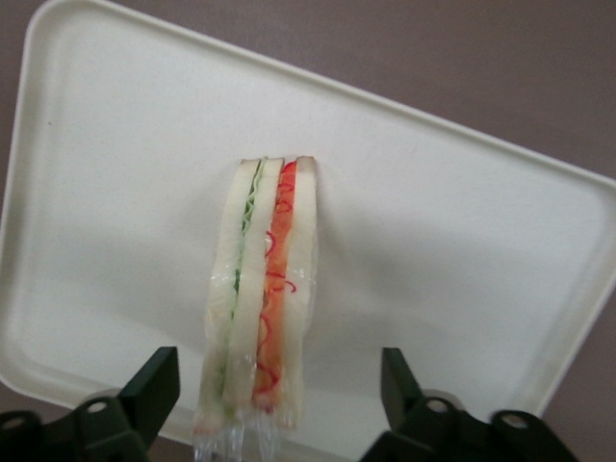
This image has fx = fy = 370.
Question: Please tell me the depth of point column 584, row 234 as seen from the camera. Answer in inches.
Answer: 9.3 in

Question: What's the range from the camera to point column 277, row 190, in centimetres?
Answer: 20.9 cm

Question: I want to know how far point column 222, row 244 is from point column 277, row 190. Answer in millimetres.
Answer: 46 mm

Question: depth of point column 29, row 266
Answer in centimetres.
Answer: 25.4 cm

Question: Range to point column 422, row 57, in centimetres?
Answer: 21.6 cm

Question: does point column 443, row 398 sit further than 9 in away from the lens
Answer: no

